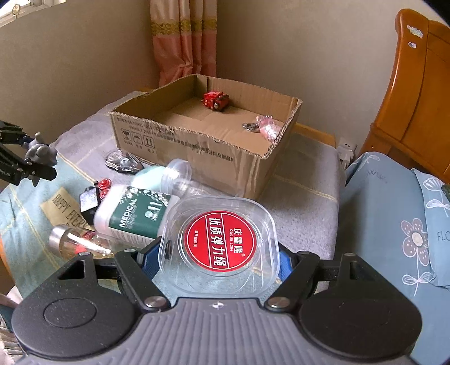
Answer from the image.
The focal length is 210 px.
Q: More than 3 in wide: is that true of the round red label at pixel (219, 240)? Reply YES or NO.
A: NO.
